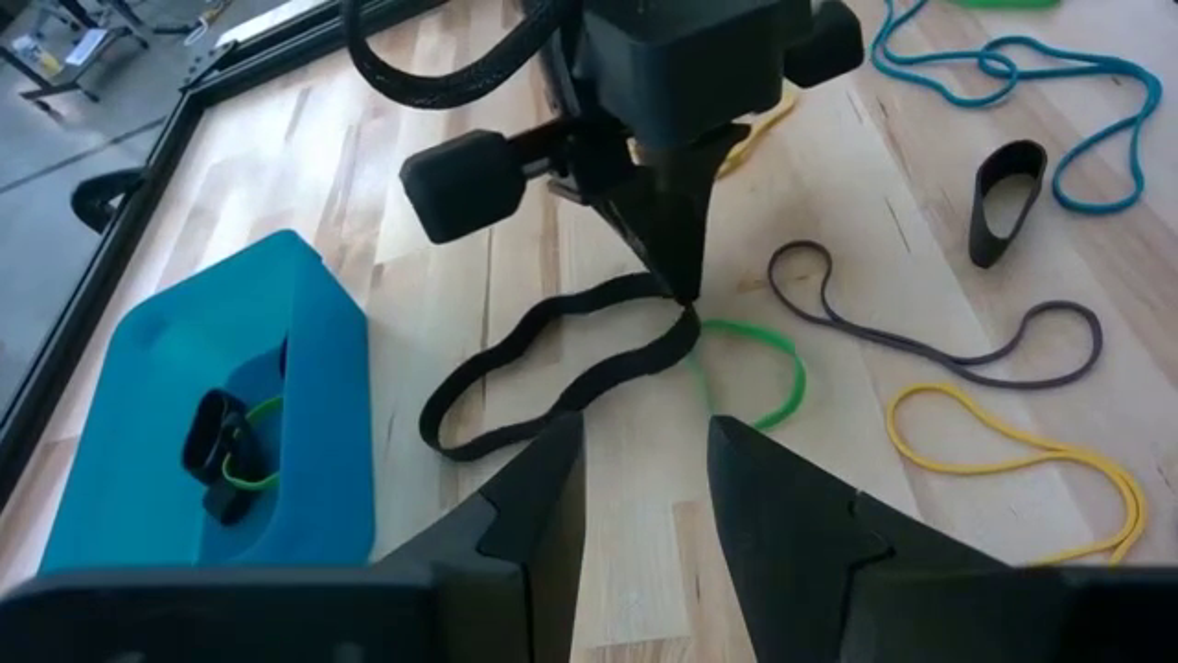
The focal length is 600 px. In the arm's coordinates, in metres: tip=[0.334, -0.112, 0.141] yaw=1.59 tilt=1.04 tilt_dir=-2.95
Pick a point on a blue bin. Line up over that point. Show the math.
Blue bin: pixel (197, 339)
Where the gripper would land: (732, 615)
Error right in the image ≈ -0.296 m
Error up in the image ≈ 0.172 m
Image right, in the arm's axes = (cos(yaw), sin(yaw)) = (cos(1.59), sin(1.59)) = (-0.019, 1.000)
Image up, in the arm's axes = (-sin(yaw), cos(yaw)) = (-1.000, -0.019)
Move = error right × image right + error up × image up = -0.296 × (-0.019, 1.000) + 0.172 × (-1.000, -0.019) = (-0.166, -0.299) m
Goal = tip + move = (0.334, -0.112) + (-0.166, -0.299) = (0.168, -0.411) m
Length of the move = √((-0.166)² + (-0.299)²) = 0.342 m
Lined up to begin with (within 0.02 m)? 0.342 ≥ 0.02, so no
